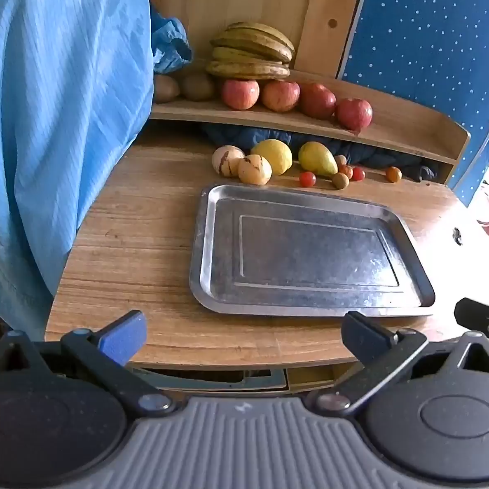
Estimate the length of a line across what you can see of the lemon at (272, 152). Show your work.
Real size ≈ 6.0 cm
Edges: (261, 142), (289, 168)
Apparent size = sqrt((289 - 261)^2 + (168 - 142)^2) = 38 px
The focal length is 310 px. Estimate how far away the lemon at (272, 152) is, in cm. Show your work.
Distance = focal length * real size / apparent size = 310 * 6.0 / 38 = 48.9 cm
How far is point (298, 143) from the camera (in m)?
0.509
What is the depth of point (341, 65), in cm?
51.6
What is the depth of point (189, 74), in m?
0.466
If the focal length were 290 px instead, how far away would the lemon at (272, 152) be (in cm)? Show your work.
Distance = focal length * real size / apparent size = 290 * 6.0 / 38 = 45.8 cm
